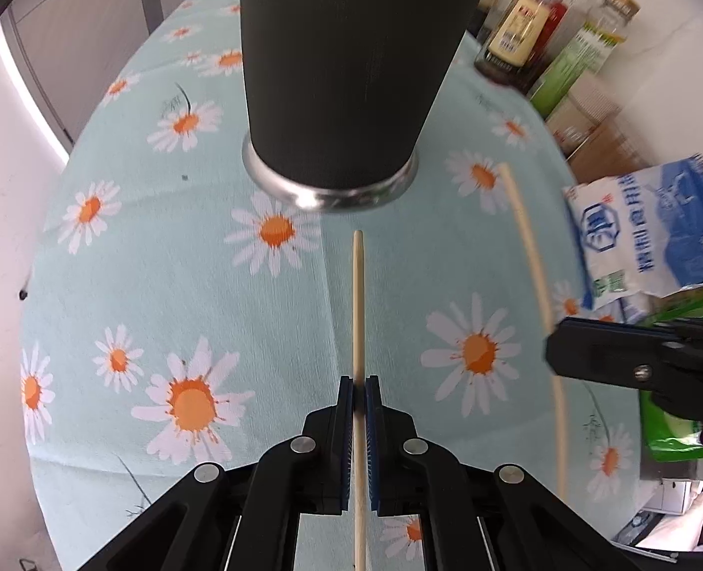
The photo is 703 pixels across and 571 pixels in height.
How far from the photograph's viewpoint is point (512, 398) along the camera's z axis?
153mm

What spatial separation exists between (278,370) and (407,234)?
0.105 m

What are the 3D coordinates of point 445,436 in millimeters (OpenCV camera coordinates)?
(49, 78, 142)

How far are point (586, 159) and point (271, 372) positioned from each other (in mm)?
314

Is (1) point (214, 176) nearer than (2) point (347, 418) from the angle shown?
No

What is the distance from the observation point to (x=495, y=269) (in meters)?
0.181

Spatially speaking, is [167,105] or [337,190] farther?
[167,105]

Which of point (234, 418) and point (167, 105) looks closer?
point (234, 418)

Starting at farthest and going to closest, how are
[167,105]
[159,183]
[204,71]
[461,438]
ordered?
[204,71], [167,105], [159,183], [461,438]

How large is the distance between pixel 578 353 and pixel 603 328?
1.3 centimetres

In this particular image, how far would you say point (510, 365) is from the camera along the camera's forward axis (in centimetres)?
16.1

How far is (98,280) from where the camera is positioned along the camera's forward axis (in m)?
0.144

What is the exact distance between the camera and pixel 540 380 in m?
0.160

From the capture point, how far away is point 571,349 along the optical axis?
87 mm

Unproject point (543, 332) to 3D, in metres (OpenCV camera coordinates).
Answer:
(0.125, 0.028, 0.172)

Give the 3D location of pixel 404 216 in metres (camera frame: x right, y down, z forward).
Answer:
(0.032, -0.042, 0.185)

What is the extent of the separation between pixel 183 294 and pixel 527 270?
0.213 metres

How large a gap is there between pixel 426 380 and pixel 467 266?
74mm

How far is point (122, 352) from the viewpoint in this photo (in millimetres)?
133

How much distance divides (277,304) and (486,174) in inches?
7.06

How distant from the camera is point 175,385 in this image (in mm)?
133

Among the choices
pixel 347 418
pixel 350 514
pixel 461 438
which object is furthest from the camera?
pixel 461 438

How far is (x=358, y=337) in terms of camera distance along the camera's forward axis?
14.7cm
